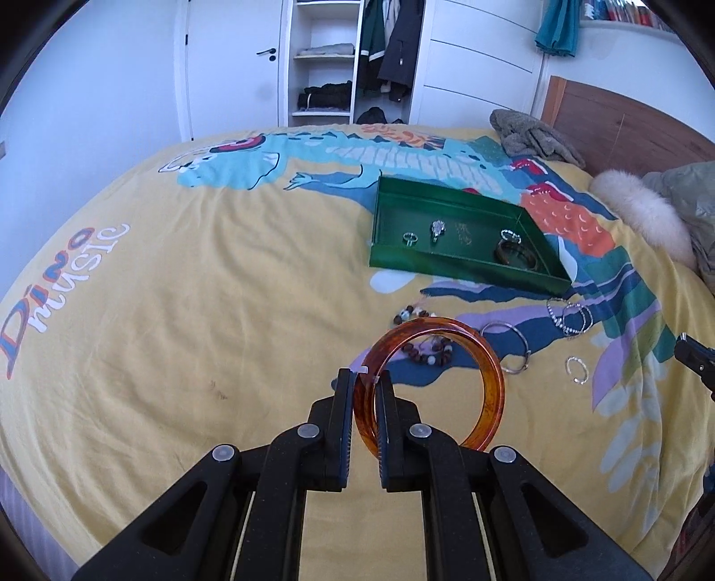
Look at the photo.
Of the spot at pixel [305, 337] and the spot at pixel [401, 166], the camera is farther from the spot at pixel [401, 166].
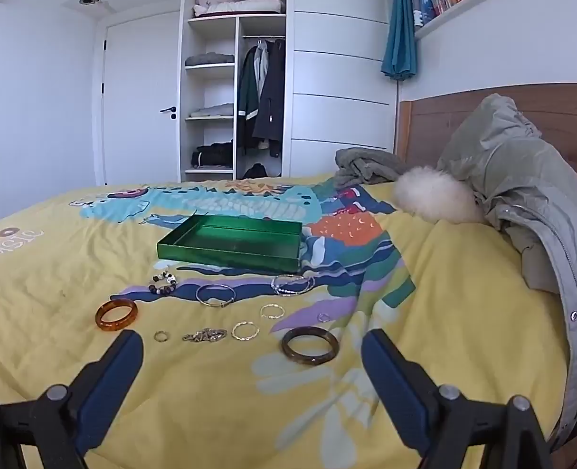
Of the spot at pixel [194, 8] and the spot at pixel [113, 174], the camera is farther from the spot at pixel [113, 174].
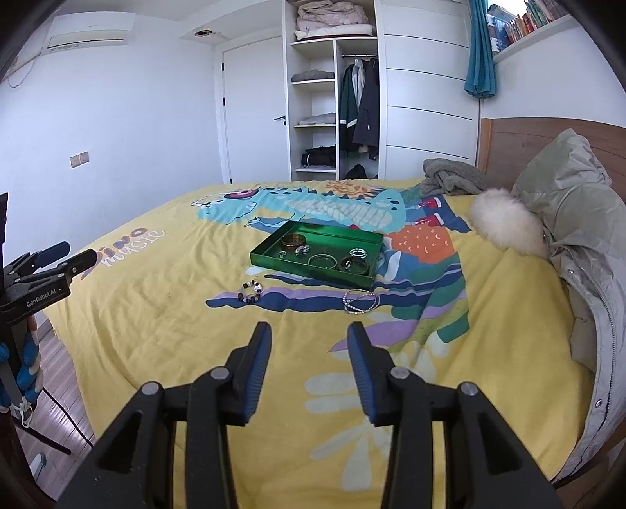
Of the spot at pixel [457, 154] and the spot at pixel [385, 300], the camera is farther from the spot at pixel [457, 154].
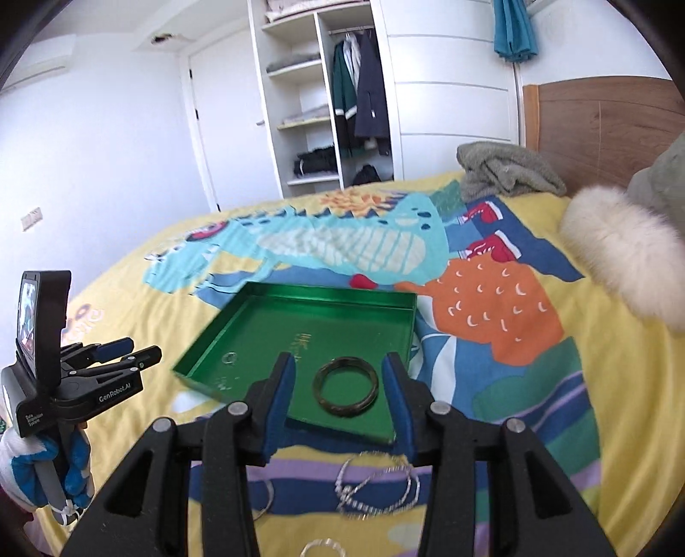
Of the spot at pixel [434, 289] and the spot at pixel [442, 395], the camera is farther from the spot at pixel [434, 289].
